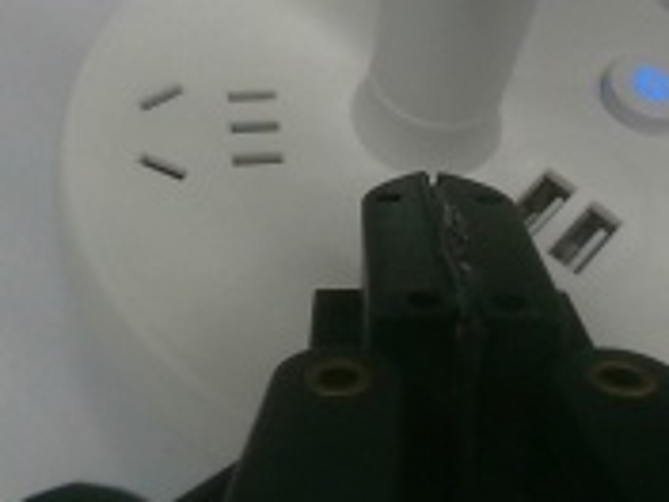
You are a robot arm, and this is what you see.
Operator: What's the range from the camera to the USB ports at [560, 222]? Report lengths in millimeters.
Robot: About 125 millimeters.
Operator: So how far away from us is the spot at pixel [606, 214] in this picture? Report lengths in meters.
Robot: Its depth is about 0.13 meters.
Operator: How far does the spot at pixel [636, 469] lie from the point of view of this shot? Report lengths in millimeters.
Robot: Somewhere near 62 millimeters.
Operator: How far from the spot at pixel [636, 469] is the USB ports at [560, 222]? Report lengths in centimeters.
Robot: They're about 7 centimeters apart.
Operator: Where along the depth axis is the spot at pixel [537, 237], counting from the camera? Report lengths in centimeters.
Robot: About 12 centimeters.
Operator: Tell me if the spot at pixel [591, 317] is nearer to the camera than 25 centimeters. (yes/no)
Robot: yes
